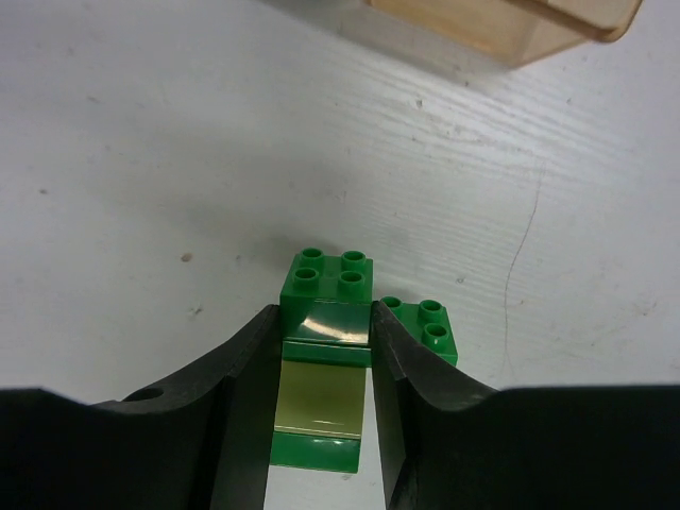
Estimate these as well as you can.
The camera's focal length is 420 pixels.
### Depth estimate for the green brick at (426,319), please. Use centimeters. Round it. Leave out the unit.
16

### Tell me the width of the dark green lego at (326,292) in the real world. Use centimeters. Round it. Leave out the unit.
3

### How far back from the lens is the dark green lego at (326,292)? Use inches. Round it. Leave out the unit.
6

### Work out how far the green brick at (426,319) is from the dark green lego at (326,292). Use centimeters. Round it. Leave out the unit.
4

